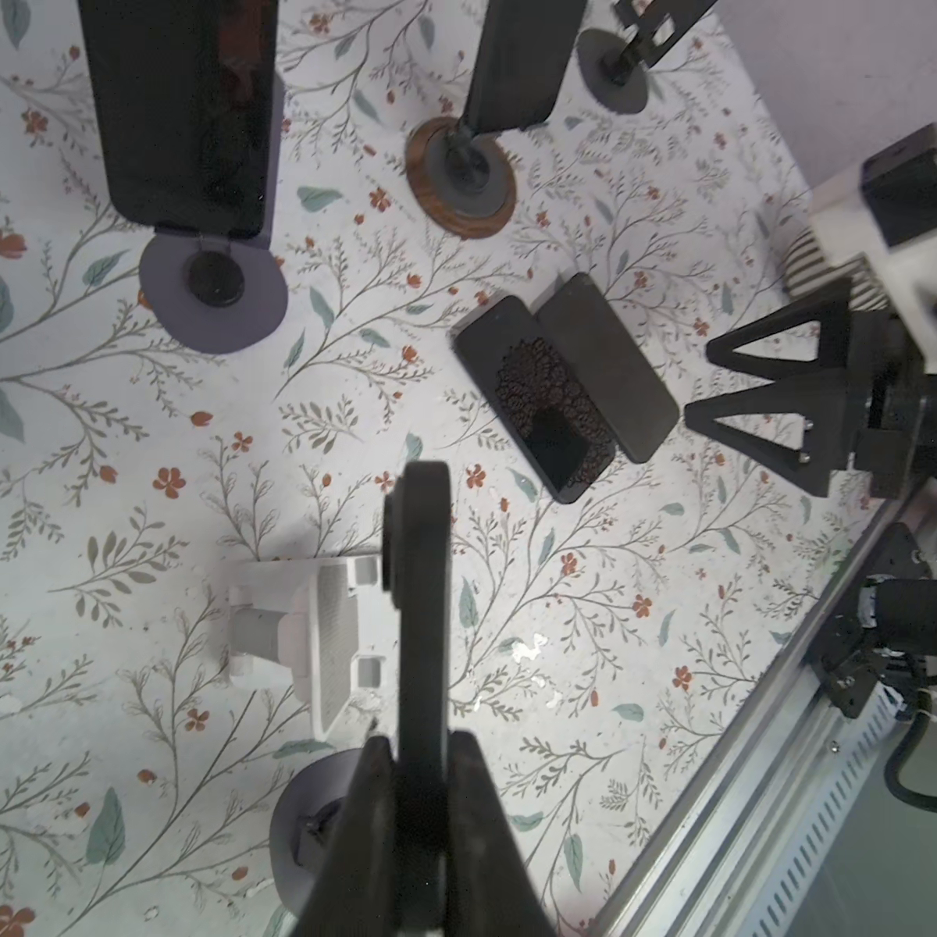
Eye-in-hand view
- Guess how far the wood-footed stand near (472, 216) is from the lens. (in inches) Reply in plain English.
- From the lens, the wood-footed stand near (472, 216) is about 15.8 inches away.
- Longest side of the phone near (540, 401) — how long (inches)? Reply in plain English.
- Judging from the image, the phone near (540, 401) is about 5.8 inches long.
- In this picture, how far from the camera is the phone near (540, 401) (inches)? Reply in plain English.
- Looking through the camera, the phone near (540, 401) is about 15.6 inches away.
